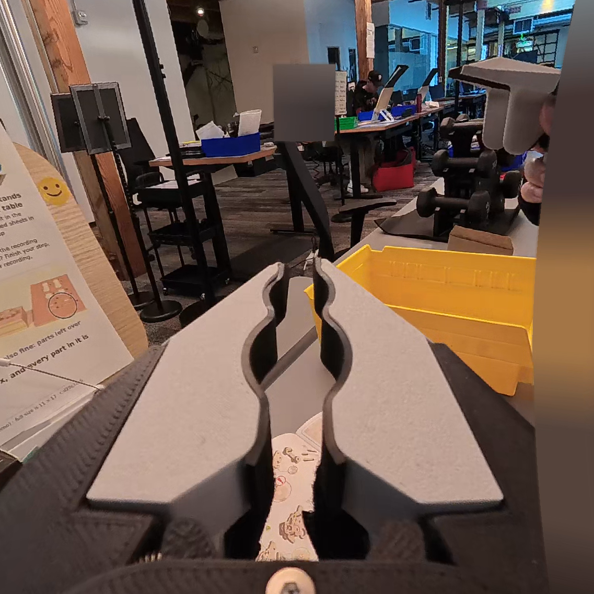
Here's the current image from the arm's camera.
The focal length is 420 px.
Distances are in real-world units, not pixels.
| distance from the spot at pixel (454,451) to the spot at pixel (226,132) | 2554 millimeters. |
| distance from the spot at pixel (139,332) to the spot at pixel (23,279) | 106 millimeters. |
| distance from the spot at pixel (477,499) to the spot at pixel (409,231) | 1173 millimeters. |
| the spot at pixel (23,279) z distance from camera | 337 millimeters. |
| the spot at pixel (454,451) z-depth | 70 millimeters. |
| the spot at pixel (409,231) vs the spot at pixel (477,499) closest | The spot at pixel (477,499). |
